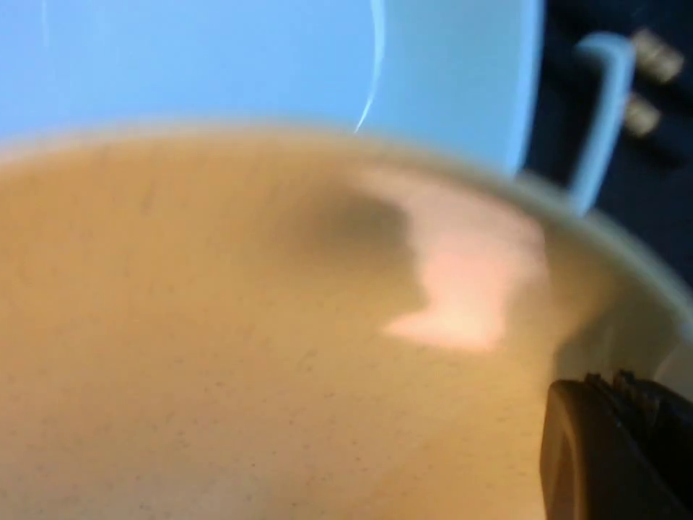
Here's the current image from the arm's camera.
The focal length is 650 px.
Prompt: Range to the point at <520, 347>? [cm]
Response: 14.0 cm.

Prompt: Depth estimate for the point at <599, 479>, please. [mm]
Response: 88 mm.

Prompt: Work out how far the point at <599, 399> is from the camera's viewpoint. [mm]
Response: 106 mm.

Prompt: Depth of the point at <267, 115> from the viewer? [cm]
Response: 15.7 cm.

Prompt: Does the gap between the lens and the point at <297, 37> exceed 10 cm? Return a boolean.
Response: True

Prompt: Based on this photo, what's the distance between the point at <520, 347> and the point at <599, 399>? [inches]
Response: 1.4 in.

